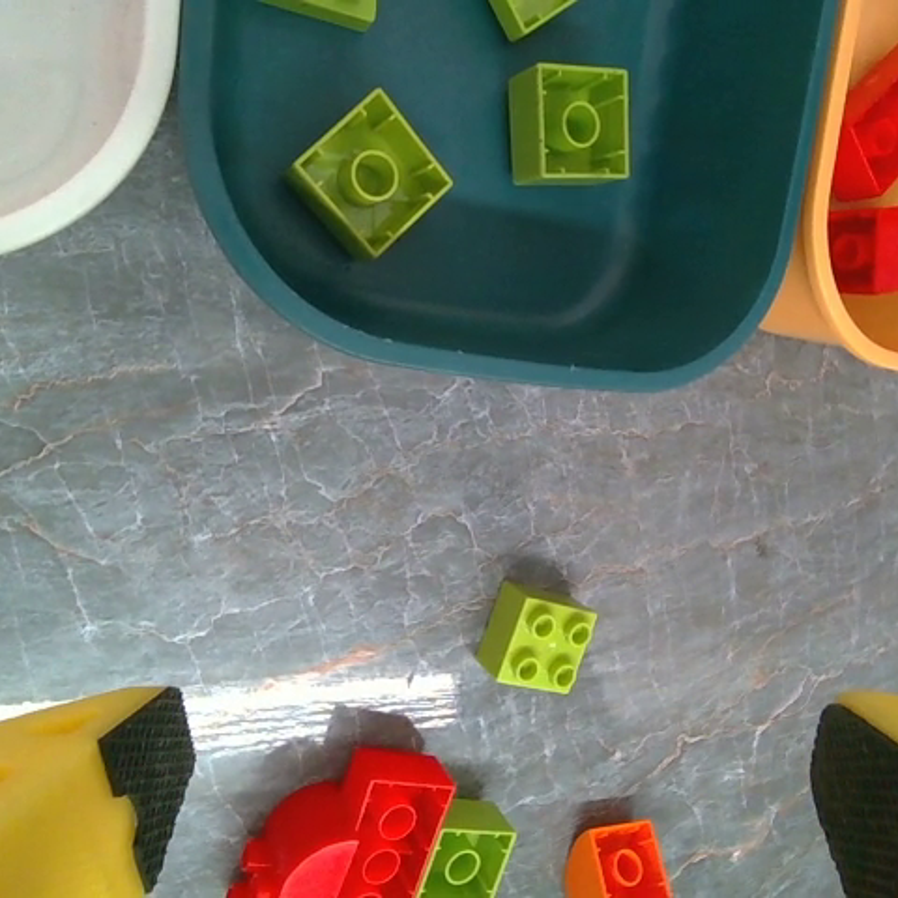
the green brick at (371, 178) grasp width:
3.4 cm
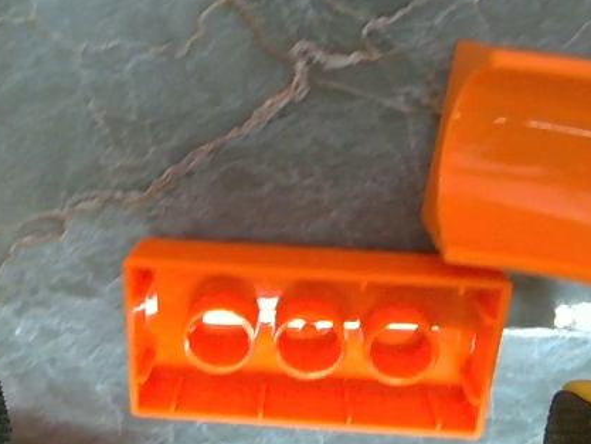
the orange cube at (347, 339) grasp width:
3.4 cm
